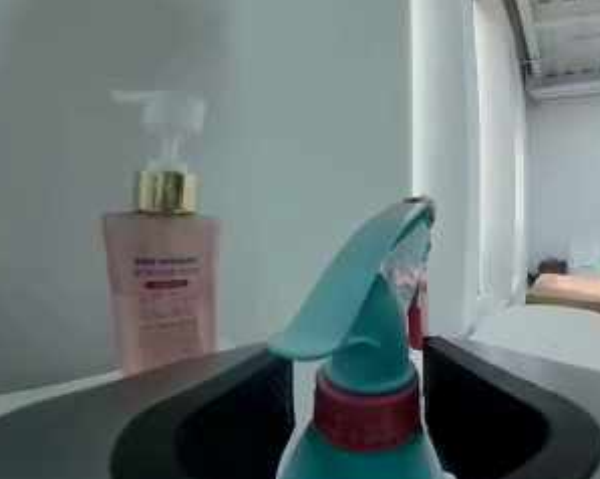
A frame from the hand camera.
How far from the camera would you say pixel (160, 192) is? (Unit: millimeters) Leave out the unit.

178

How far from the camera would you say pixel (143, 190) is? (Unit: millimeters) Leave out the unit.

178

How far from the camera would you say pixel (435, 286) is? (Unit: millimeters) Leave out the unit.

935

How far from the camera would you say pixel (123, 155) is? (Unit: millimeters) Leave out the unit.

348

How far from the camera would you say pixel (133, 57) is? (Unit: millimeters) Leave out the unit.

332

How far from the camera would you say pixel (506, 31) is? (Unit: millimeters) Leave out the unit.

1651

